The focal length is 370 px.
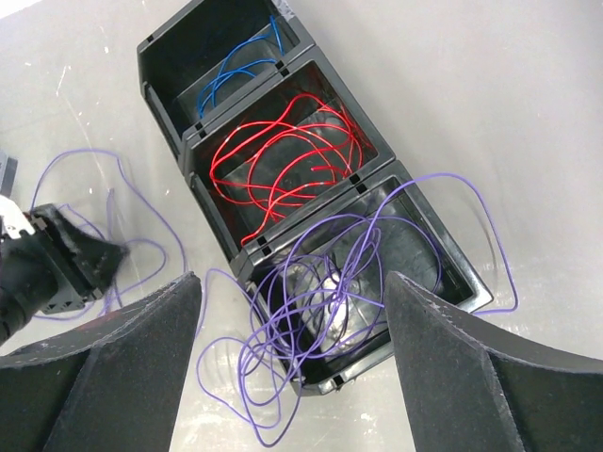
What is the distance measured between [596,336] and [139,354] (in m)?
0.349

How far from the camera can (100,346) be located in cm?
7.5

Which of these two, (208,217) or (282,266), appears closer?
(282,266)

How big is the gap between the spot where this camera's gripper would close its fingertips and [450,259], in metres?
0.154

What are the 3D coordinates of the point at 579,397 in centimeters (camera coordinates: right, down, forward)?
(3.7, 2.3, 4.9)

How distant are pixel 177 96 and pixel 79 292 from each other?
235 mm

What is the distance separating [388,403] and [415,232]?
158 millimetres

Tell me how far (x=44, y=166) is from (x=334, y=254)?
0.409m

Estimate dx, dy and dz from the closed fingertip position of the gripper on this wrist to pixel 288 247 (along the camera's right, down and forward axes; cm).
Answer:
(-0.6, -0.6, 14.8)

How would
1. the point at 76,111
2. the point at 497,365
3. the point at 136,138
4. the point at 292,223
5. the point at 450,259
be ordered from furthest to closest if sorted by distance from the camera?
the point at 76,111 → the point at 136,138 → the point at 292,223 → the point at 450,259 → the point at 497,365

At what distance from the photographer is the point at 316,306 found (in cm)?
34.5

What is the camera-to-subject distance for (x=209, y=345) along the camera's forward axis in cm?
38.7

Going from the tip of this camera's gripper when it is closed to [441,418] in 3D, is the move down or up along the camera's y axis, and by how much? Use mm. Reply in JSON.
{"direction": "down", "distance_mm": 27}

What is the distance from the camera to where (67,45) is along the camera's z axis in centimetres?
50.0

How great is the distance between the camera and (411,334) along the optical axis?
0.377 feet

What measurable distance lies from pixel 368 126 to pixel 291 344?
7.54 inches

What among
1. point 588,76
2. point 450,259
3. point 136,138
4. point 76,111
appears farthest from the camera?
point 76,111

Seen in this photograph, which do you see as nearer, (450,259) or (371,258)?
(450,259)

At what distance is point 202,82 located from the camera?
1.357ft

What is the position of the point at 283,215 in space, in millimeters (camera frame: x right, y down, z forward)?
(-19, -14, 377)

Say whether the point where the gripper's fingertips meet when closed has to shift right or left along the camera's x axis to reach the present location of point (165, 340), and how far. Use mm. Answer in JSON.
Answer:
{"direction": "left", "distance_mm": 36}

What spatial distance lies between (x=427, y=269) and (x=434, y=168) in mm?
96

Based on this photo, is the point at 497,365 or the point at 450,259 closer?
the point at 497,365

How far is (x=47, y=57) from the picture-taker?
1.667 ft

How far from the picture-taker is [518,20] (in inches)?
13.37

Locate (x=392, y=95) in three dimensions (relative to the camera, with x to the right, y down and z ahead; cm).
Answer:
(9.0, -13.3, 36.5)

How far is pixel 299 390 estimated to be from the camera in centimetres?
31.7
